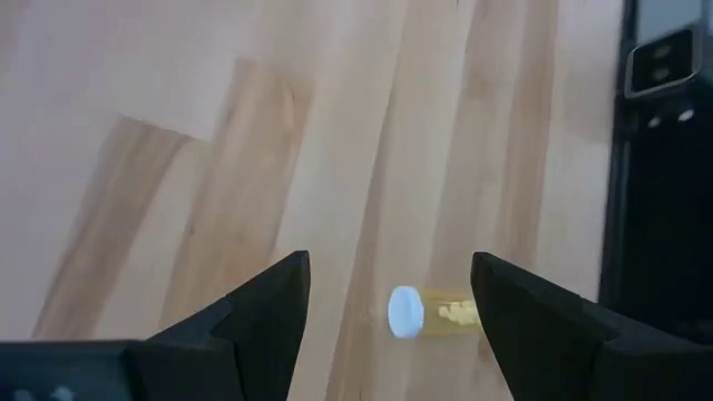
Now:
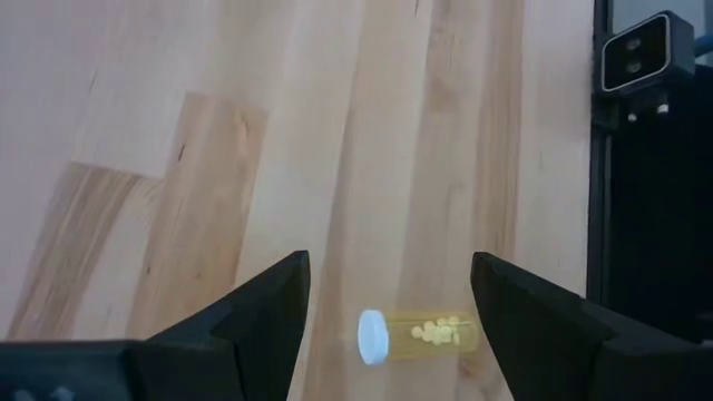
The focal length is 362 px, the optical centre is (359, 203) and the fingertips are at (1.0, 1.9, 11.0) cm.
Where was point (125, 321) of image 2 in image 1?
[167, 281]
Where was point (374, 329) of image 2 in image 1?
[409, 303]
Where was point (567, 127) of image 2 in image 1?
[591, 128]
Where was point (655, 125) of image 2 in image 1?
[677, 130]
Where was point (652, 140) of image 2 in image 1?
[672, 145]
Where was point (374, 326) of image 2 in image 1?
[409, 300]
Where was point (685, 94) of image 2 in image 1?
[707, 105]
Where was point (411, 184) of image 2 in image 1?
[445, 170]
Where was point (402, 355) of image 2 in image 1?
[430, 331]
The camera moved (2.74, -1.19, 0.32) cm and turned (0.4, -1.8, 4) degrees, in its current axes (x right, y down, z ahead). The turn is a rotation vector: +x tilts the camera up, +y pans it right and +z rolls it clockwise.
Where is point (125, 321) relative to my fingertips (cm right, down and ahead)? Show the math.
Match in image 1: (167, 281)
Lens distortion: small
Corrected for the turn = (167, 281) rotated by (-0.4, 1.8, -4) degrees = (187, 295)
Parallax in x = 187 - 125 = 62 px
Pixels from centre = 187 - 359 = -172 px
Depth = (focal length * move right - pixels from centre * move ahead) / parallax = (362 * 2.74 - (-172) * 0.32) / 62 = (991.88 - (-55.04)) / 62 = 1046.92 / 62 = 16.9 cm
Right of the camera: about -11.1 cm
Down from the camera: about 5.6 cm
From the fingertips = (right, down, depth) - fingertips = (-11.1, 5.6, 16.9) - (1.0, 1.9, 11.0) = (-12.1, 3.7, 5.9) cm
Between the fingers? no
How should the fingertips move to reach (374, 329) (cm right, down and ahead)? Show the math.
Match in image 1: (409, 303)
Lens distortion: small
Corrected for the turn = (409, 303) rotated by (-0.4, 1.8, -4) degrees = (428, 302)
Parallax in x = 428 - 374 = 54 px
Pixels from centre = 428 - 359 = 69 px
Depth = (focal length * move right - pixels from centre * move ahead) / parallax = (362 * 2.74 - 69 * 0.32) / 54 = (991.88 - 22.08) / 54 = 969.8 / 54 = 18.0 cm
Right of the camera = (x - centre x) * depth / focal length = (374 - 359) * 18.0 / 362 = 0.7 cm
Down from the camera = (y - centre y) * depth / focal length = (329 - 203) * 18.0 / 362 = 6.3 cm
From the fingertips = (right, down, depth) - fingertips = (0.7, 6.3, 18.0) - (1.0, 1.9, 11.0) = (-0.3, 4.4, 7.0) cm
Between the fingers? no
